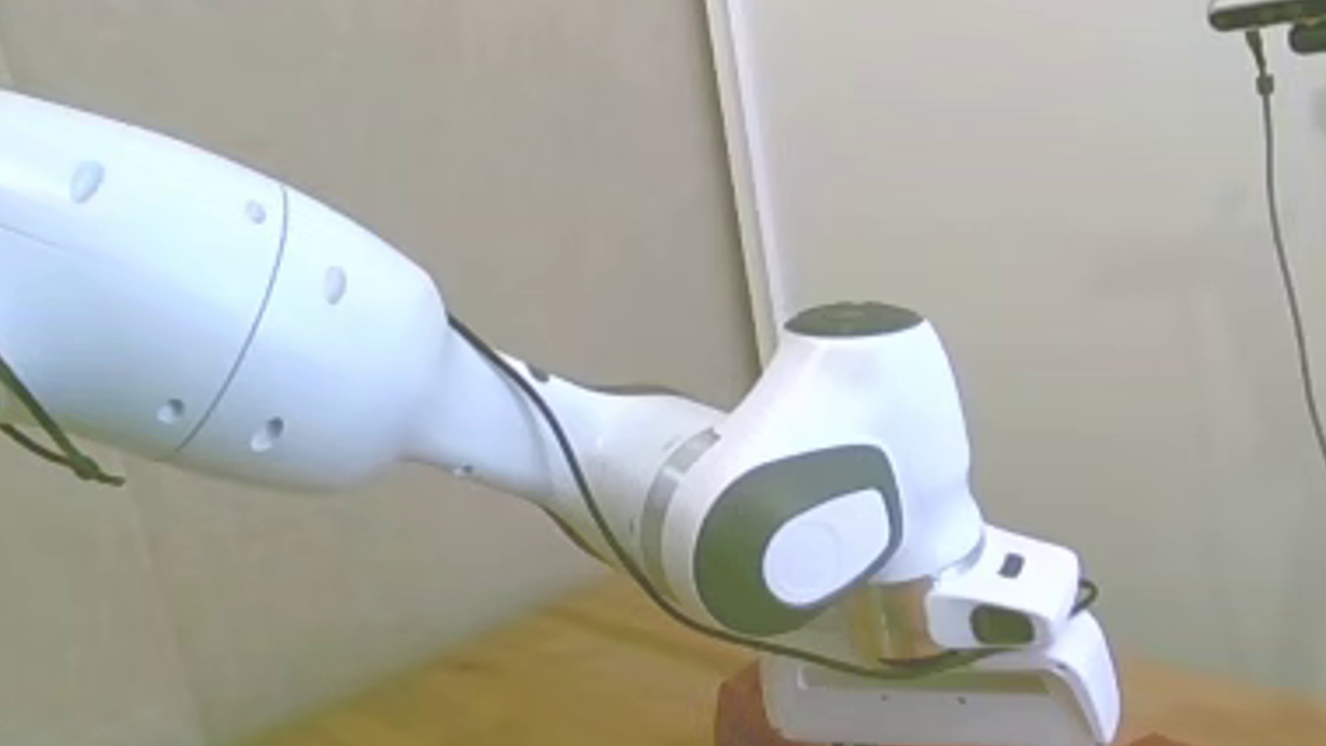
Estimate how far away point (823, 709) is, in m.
0.78
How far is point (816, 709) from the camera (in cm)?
78.0
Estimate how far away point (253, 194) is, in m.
0.48
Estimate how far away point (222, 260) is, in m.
0.46
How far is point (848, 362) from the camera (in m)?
0.65
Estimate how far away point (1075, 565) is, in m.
0.73
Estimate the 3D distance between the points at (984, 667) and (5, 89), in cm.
50.5
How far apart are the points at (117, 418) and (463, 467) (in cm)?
19.9
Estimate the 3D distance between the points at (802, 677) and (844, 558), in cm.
16.3
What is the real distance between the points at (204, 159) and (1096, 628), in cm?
47.3
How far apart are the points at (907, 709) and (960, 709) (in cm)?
3.0
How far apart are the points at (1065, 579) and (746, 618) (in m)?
0.18
